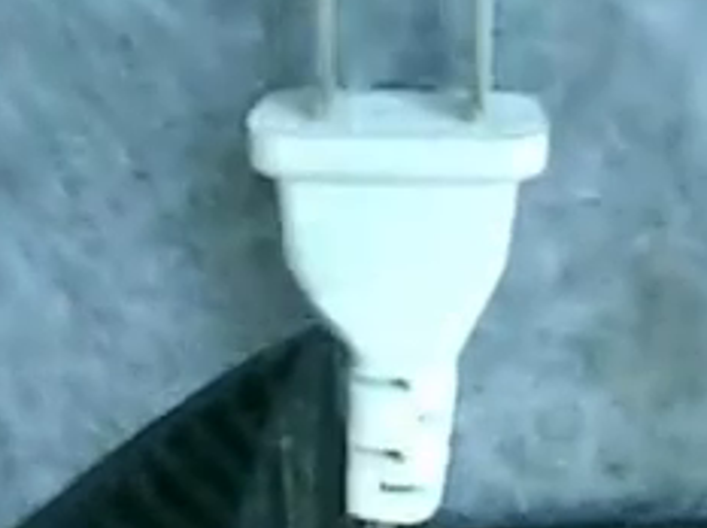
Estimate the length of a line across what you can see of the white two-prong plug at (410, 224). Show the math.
Actual size ≈ 1.9 cm
Opposite edges: (287, 258), (518, 195)
Size in the image = sqrt((518 - 287)^2 + (258 - 195)^2) = 239 px
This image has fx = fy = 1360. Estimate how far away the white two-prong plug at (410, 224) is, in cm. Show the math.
Depth = focal length * actual size / size in the image = 1360 * 1.9 / 239 = 10.8 cm
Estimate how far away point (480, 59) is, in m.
0.114
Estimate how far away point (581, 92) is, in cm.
11.8
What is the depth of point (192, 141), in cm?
11.7
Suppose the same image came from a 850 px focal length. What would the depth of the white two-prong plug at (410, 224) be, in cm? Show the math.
Depth = focal length * actual size / size in the image = 850 * 1.9 / 239 = 6.8 cm
